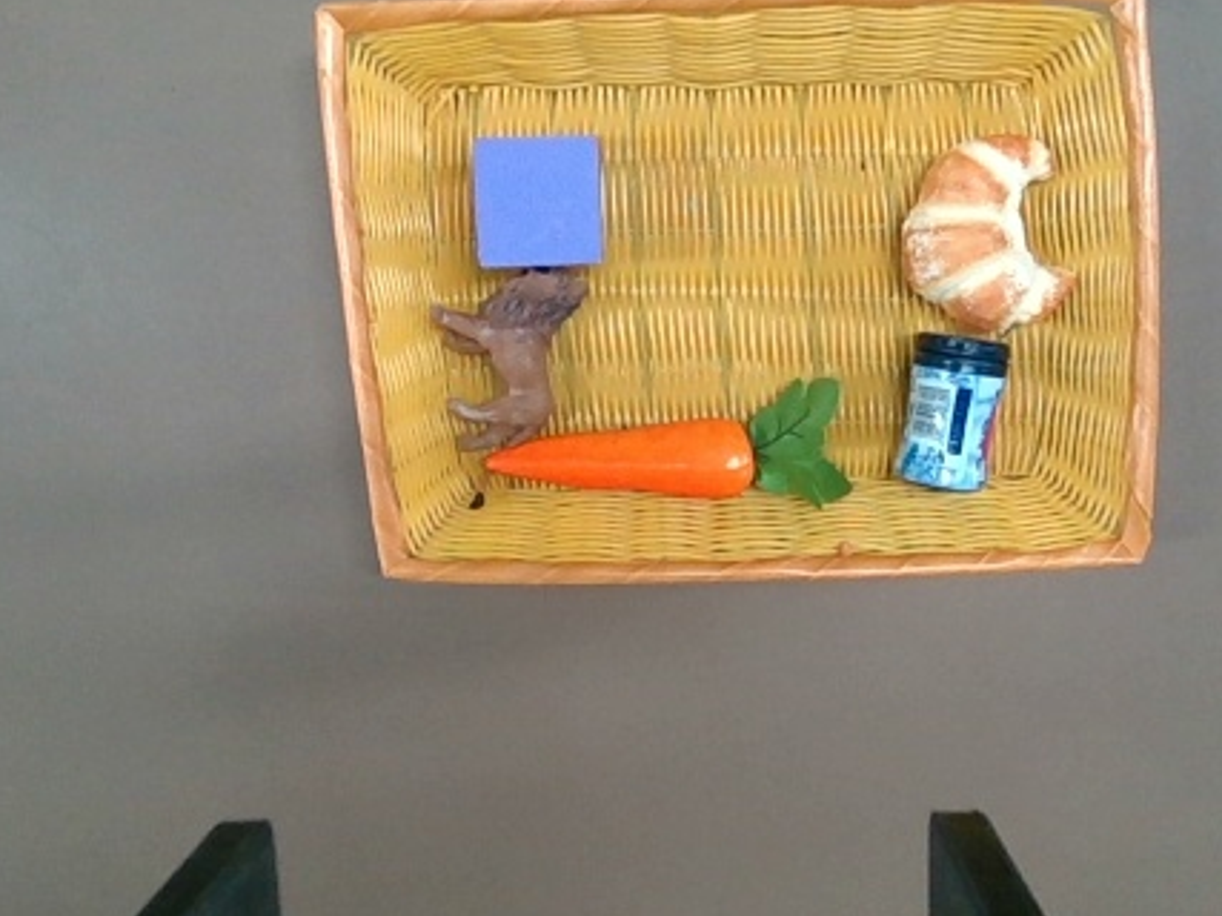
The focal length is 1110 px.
(1) Suppose a detector swapped the horizontal pixel positions of the croissant and the carrot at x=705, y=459, with x growing rightward. Would the x-value it gives the croissant be too small or too large?
Solution: too small
(2) A vertical line starts at the photo's centre and slides sideways. To cross the croissant before reaching a side edge, which way should it slide, left or right?
Solution: right
